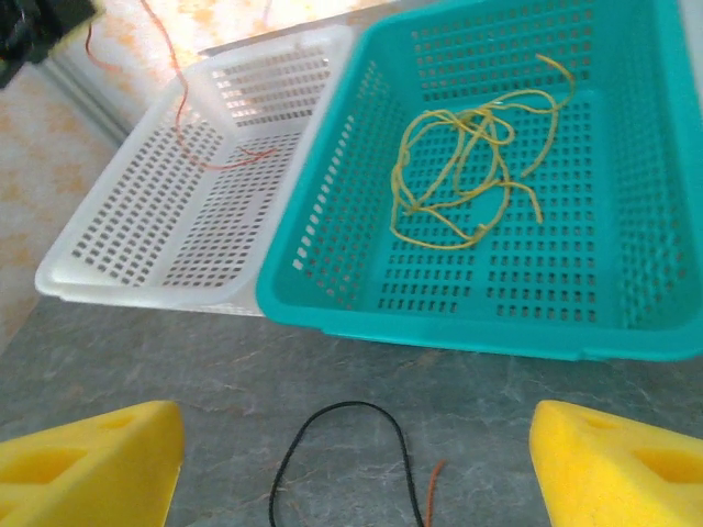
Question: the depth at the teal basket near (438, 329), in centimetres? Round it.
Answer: 23

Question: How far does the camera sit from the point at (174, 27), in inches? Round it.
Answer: 22

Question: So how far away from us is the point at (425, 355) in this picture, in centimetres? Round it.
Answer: 34

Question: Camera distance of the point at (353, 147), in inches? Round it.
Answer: 16

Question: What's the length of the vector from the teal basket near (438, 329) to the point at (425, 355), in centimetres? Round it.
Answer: 11

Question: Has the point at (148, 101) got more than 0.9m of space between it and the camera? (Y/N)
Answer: N

